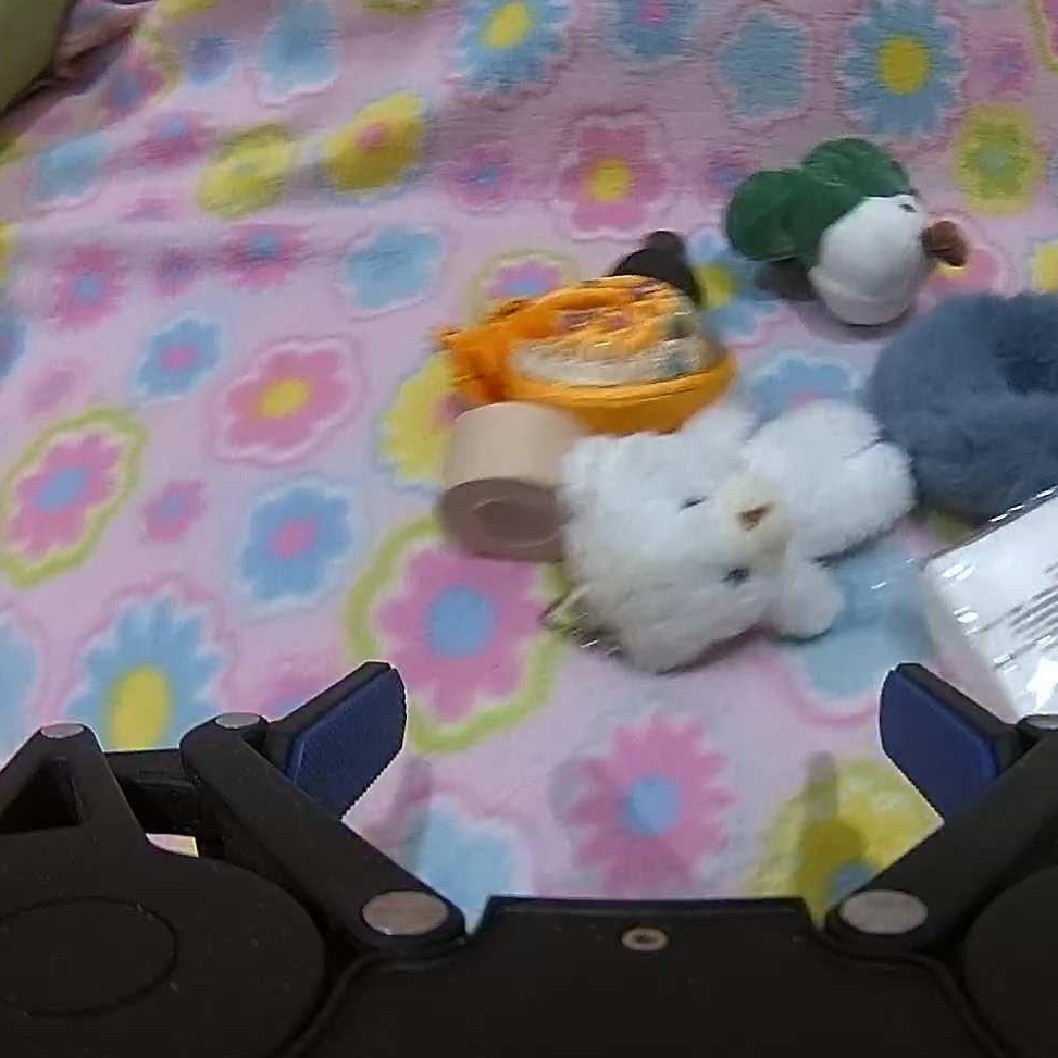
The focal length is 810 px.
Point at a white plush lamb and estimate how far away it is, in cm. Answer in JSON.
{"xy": [697, 534], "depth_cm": 19.5}
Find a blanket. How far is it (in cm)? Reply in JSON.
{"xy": [111, 446], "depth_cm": 26.1}
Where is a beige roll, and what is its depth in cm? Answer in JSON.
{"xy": [505, 450], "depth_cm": 21.4}
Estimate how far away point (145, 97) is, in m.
0.35
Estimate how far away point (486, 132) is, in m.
0.35
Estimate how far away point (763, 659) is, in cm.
21.8
